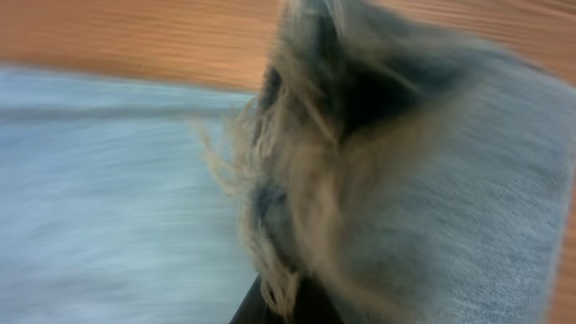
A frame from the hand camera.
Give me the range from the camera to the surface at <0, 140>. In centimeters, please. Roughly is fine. Roughly 23 centimeters from the viewpoint.
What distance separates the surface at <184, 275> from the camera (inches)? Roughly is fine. That's 9 inches.
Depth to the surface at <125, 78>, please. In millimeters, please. 210 millimeters, roughly.
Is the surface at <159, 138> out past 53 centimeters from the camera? no
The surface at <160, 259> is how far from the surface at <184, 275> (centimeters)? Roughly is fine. Best guess: 2 centimeters.
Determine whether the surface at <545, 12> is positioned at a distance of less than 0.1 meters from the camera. no
